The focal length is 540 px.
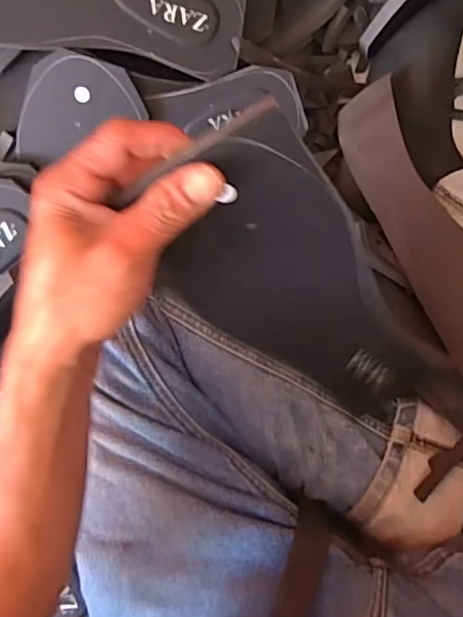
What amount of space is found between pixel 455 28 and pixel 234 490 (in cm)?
40.9

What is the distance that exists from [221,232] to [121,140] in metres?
0.066

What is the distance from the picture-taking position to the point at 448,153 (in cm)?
44.2

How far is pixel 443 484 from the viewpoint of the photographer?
437 millimetres

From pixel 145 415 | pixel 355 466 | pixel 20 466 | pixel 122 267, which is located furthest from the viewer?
pixel 355 466

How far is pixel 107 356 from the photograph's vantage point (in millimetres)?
397

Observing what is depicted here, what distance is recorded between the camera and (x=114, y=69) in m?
0.405

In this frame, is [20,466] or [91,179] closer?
[91,179]

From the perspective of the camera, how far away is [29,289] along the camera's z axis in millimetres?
247

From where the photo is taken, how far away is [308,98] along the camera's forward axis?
18.85 inches

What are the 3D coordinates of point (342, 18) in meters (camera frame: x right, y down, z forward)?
(0.099, -0.259, 0.454)

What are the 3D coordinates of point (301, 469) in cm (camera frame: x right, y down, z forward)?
(5.7, 12.6, 44.0)

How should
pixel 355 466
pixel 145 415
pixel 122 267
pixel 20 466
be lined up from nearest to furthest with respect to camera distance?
pixel 122 267
pixel 20 466
pixel 145 415
pixel 355 466

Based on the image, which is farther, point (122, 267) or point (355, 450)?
point (355, 450)

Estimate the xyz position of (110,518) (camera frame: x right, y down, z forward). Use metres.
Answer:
(-0.086, 0.148, 0.407)

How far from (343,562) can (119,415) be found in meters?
0.192

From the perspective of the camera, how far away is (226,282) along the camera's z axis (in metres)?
0.298

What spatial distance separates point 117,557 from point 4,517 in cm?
14.5

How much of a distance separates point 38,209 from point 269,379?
24.0cm

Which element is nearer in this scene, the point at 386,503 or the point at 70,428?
the point at 70,428

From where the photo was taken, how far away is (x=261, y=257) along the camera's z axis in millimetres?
287

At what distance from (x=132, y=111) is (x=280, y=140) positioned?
0.229 m

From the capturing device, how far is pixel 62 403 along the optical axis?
0.272 m
